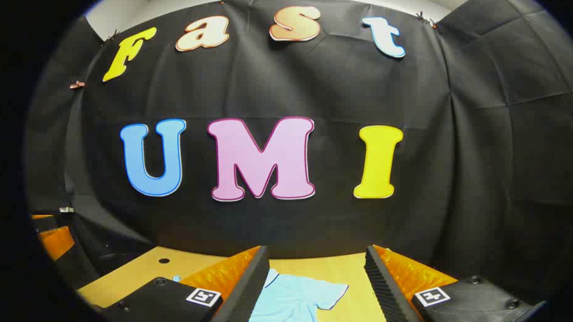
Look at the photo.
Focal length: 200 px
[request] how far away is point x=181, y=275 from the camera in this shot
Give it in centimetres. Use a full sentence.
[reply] Point x=181, y=275 appears at a camera distance of 55.7 cm.
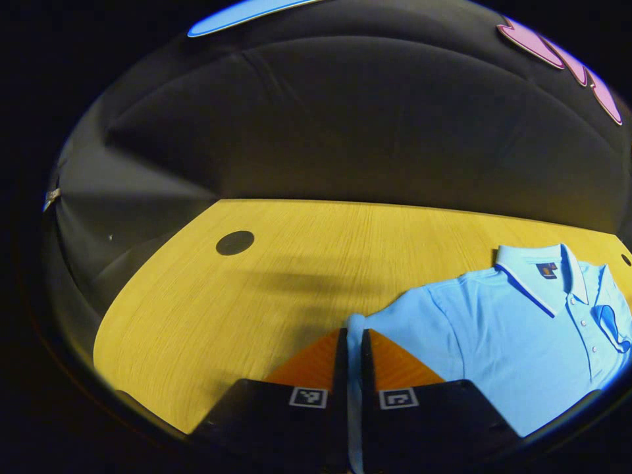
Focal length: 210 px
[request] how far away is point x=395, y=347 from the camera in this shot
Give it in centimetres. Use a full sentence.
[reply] Point x=395, y=347 appears at a camera distance of 10.5 cm.
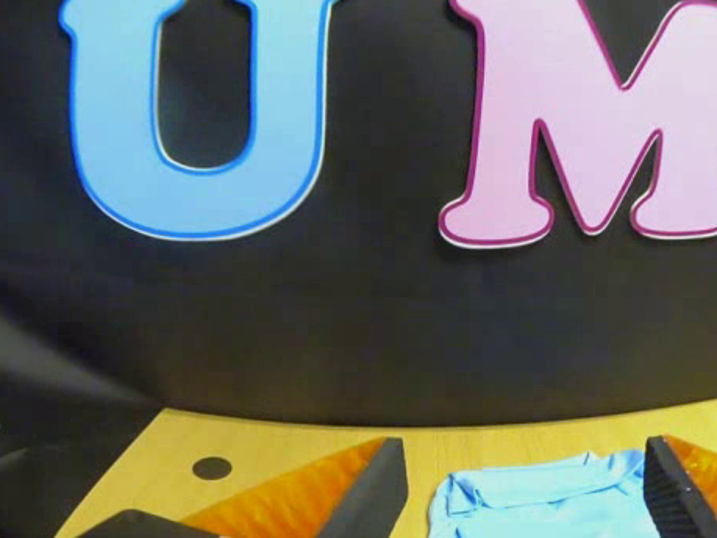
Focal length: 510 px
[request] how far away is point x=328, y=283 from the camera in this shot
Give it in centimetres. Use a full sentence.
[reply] Point x=328, y=283 appears at a camera distance of 53.1 cm.
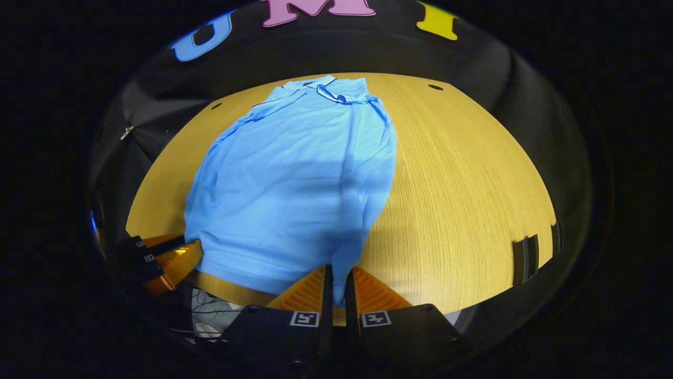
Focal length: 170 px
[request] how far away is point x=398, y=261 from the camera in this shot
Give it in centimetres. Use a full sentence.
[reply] Point x=398, y=261 appears at a camera distance of 14.1 cm.
